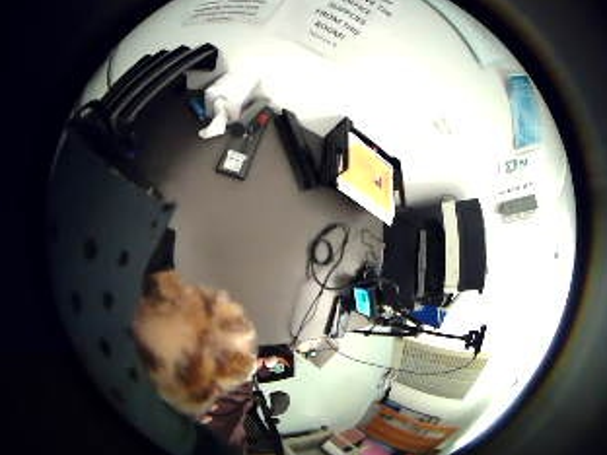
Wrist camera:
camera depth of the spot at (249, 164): 38.5 centimeters.
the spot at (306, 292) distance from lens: 43.3 centimeters.
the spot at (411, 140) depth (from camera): 44.9 centimeters.
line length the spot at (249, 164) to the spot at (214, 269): 29.6 centimeters.
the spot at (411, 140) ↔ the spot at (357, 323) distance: 79.5 centimeters.
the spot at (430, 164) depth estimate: 52.1 centimeters.
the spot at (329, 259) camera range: 48.2 centimeters.
